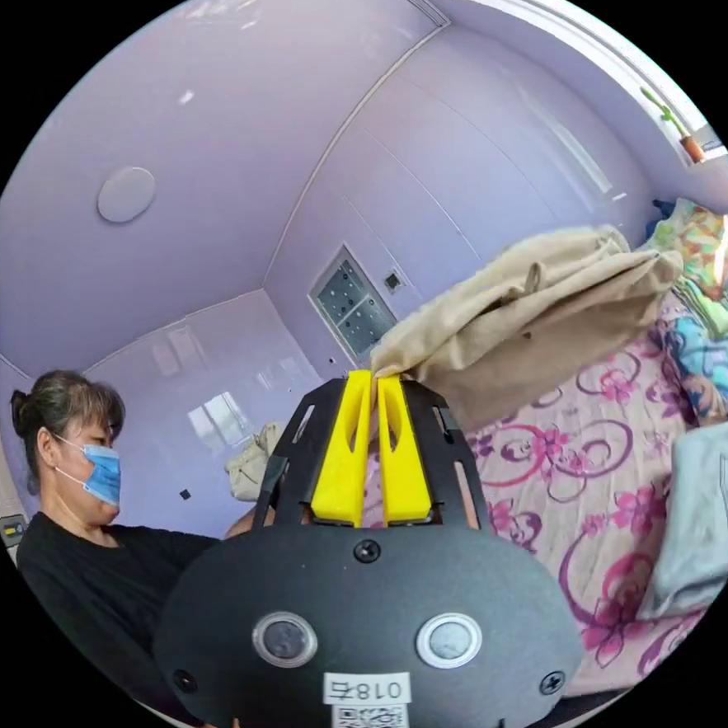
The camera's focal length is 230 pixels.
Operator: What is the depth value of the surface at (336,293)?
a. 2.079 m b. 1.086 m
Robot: a
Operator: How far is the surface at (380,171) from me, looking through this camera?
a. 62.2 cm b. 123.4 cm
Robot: b
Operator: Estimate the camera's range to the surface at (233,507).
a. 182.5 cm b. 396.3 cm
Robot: a
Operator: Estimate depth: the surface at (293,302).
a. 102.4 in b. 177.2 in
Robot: a
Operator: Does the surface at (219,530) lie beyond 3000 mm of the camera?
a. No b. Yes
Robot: a
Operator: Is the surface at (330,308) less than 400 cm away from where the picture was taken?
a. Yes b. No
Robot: a
